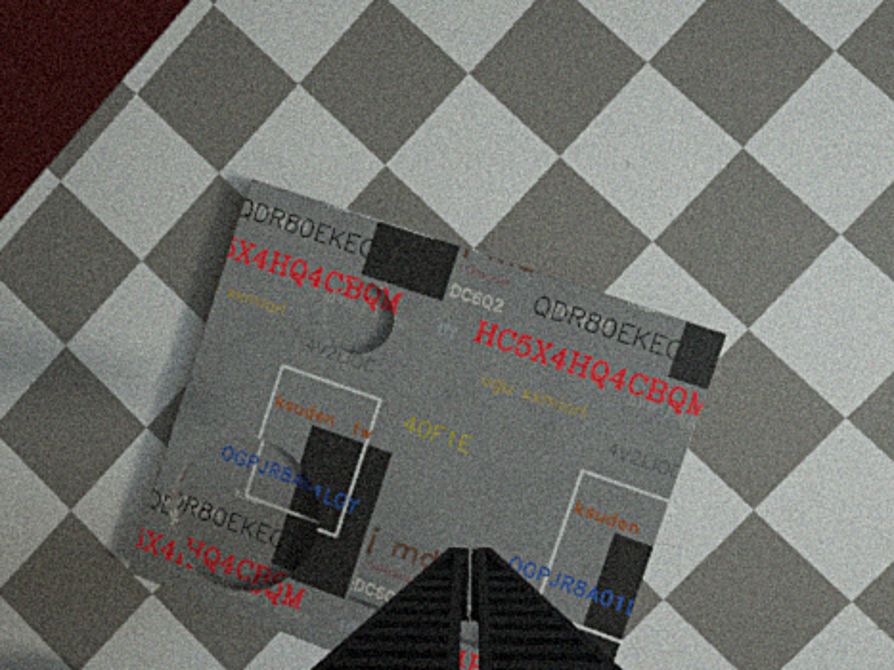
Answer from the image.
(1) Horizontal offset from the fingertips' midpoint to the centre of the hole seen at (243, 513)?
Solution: Around 8.6 centimeters.
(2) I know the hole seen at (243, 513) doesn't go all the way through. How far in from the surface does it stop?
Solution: Around 0.6 centimeters.
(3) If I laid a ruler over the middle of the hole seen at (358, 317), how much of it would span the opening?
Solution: Around 2.5 centimeters.
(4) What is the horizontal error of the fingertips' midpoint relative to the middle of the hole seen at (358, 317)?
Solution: Around 7.1 centimeters.
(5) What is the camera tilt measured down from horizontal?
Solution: Around 83°.
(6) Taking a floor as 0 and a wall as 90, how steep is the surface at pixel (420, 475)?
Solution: Around 0°.
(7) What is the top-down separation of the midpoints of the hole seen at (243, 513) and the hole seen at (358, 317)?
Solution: Around 8.1 centimeters.
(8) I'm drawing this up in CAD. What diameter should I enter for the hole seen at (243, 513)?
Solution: Around 5.5 centimeters.
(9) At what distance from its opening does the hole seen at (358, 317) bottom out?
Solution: Around 0.4 centimeters.
